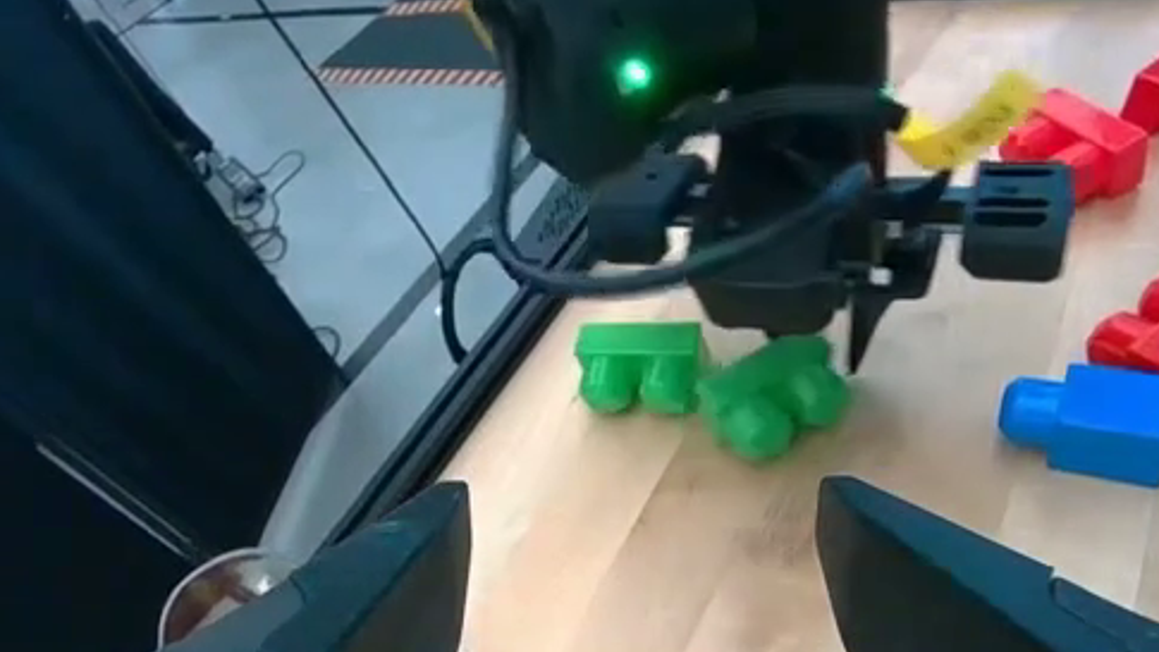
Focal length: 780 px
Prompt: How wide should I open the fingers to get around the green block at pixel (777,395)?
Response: 6.0 centimetres

